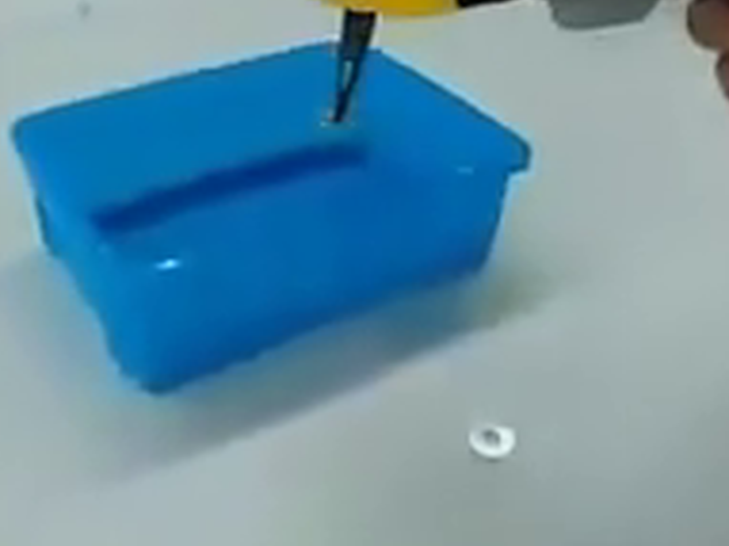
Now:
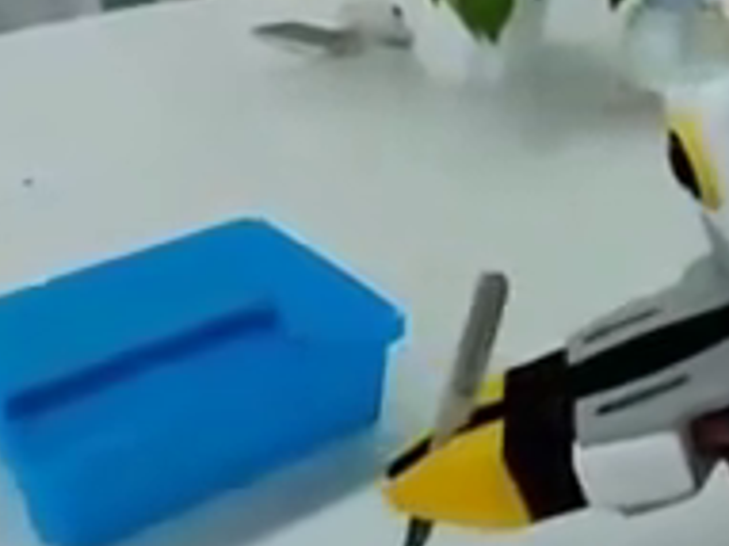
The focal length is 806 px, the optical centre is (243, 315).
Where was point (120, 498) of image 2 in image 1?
[218, 322]
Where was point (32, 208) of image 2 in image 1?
[91, 34]
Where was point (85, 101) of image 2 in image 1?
out of view
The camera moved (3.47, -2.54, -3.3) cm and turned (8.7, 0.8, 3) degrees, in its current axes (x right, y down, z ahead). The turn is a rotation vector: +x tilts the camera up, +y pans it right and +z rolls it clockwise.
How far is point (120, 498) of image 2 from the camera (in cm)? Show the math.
Match in image 1: (218, 322)
Lens distortion: small
Without the rotation = (218, 322) rotated by (-8.7, -0.8, -3) degrees = (210, 447)
Shift in x = 210 − 120 = 90 px
Pixels from centre = 210 − 243 = -33 px
Depth = (focal length × move right − pixels from centre × move ahead) ÷ shift = (806 × 3.47 − (-33) × (-3.3)) ÷ 90 = (2796.82 − 108.9) ÷ 90 = 2687.92 ÷ 90 = 29.9 cm
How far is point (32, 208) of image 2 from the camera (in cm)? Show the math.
Match in image 1: (91, 34)
Lens distortion: too large to triangulate
Estimated depth ≈ 56.2 cm
